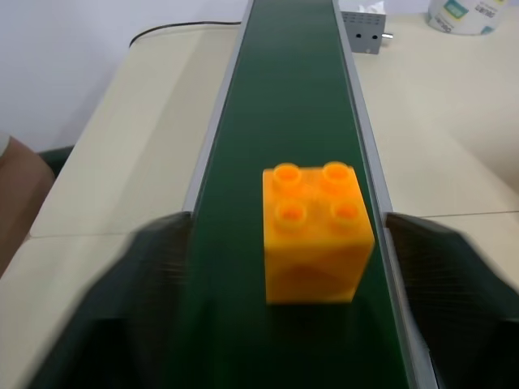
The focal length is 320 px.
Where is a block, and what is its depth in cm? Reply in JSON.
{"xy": [315, 234], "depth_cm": 8.6}
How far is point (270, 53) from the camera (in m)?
0.24
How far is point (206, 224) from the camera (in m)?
0.13
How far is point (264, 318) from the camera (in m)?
0.10
